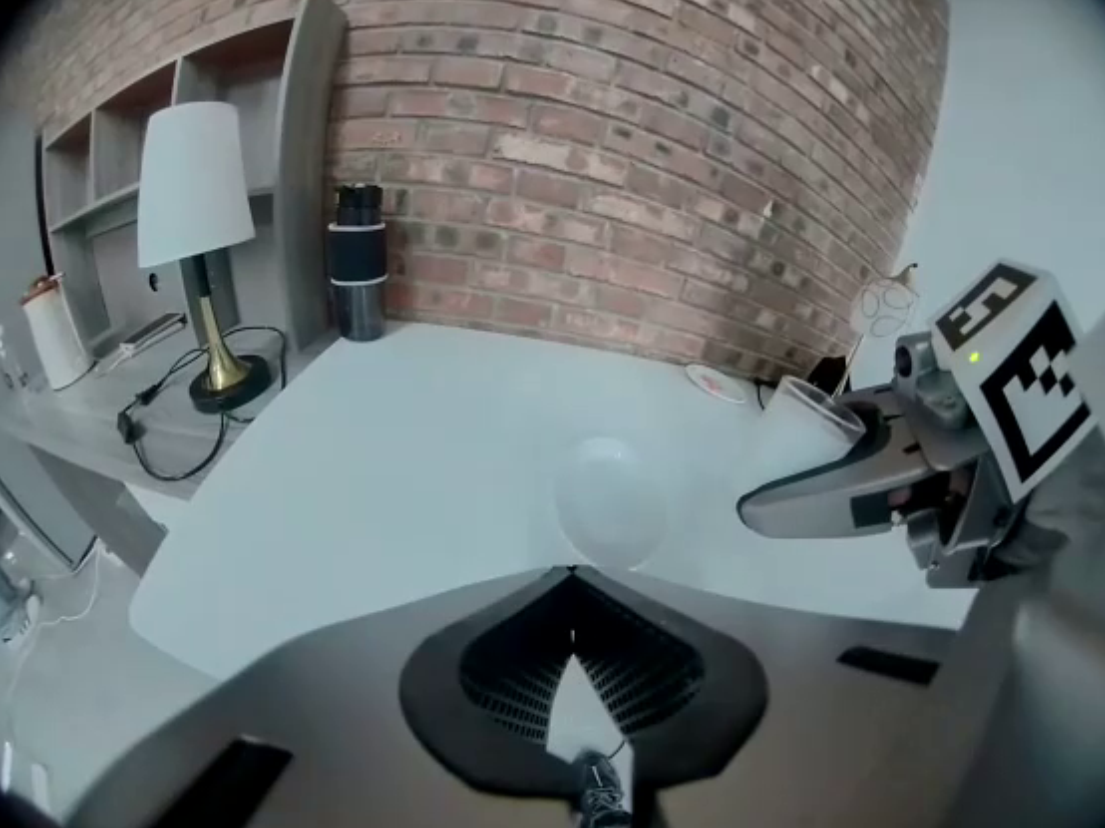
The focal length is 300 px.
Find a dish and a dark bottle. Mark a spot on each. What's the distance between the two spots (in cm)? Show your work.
Dish: pixel (609, 503), depth ~ 29.8 cm
Dark bottle: pixel (358, 260), depth ~ 36.2 cm
Offset across the image ~ 48.6 cm
Depth offset = 36.2 - 29.8 = 6.4 cm
Distance = sqrt(offset across the image**2 + depth offset**2) = sqrt(48.6**2 + 6.4**2) = 49.0 cm
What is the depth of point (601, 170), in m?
0.423
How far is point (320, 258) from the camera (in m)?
0.409
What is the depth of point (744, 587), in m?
0.252
